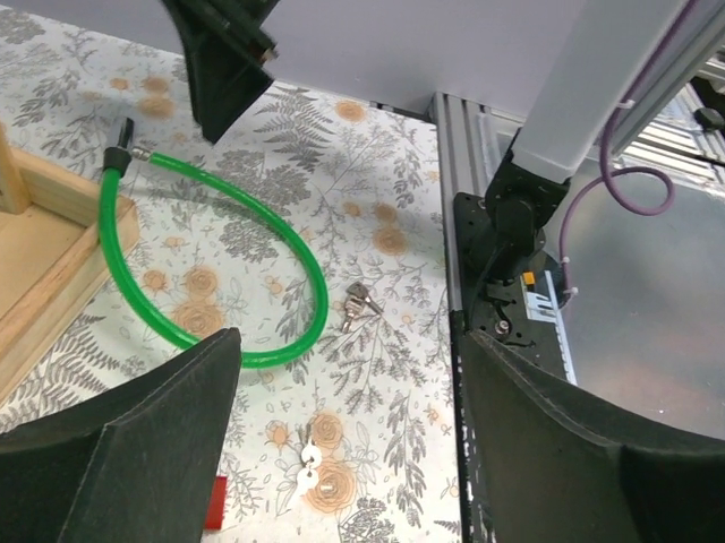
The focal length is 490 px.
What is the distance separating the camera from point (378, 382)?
42.9cm

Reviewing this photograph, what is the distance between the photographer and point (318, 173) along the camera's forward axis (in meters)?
0.560

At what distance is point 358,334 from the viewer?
452 millimetres

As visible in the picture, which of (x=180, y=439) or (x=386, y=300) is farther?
(x=386, y=300)

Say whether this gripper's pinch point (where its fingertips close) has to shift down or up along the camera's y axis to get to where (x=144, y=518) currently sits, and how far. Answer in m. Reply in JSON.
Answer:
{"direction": "down", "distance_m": 0.023}

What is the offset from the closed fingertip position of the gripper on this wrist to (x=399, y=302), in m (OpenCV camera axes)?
(0.040, 0.011, 0.338)

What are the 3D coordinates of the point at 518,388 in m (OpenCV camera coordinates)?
(0.032, 0.024, 0.099)

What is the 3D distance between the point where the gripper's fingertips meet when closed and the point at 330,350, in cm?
29.1

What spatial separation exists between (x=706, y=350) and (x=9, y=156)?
732 millimetres

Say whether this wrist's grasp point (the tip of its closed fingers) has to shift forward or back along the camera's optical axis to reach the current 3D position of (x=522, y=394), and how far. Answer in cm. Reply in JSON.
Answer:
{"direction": "back", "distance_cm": 5.3}

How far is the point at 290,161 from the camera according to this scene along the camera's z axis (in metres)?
0.559

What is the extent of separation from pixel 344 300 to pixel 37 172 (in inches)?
11.06

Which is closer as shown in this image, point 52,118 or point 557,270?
point 52,118

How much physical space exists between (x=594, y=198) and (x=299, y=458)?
0.536 m

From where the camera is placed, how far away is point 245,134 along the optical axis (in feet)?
1.850

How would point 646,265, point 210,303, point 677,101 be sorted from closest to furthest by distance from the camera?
point 210,303 → point 646,265 → point 677,101

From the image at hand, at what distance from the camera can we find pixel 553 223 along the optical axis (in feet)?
2.053

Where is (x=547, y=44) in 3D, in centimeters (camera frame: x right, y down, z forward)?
(25.4, -31.1, 66.7)

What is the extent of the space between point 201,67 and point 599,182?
555 mm

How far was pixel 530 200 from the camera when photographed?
17.12 inches

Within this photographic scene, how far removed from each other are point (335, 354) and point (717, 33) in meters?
0.636

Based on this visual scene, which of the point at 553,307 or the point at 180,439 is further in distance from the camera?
the point at 553,307

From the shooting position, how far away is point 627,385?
1.654 ft

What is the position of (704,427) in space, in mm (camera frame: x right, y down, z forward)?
(355, 162, 501)

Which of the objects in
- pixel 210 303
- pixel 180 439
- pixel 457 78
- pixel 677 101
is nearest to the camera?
pixel 180 439

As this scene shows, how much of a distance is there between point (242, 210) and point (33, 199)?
0.183m

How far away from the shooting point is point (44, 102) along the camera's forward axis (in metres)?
0.506
